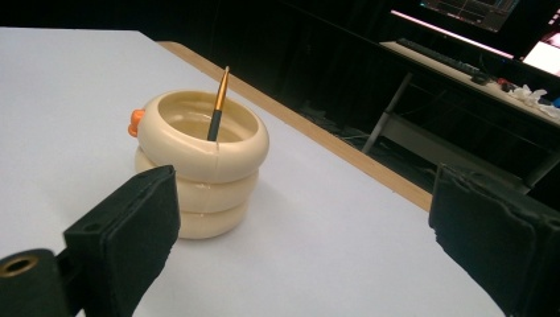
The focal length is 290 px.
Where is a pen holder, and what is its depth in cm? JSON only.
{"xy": [217, 165], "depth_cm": 19.9}
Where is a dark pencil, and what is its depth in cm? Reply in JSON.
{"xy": [217, 115], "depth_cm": 22.9}
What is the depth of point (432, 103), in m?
1.736
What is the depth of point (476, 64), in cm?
141.7
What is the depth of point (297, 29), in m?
1.524
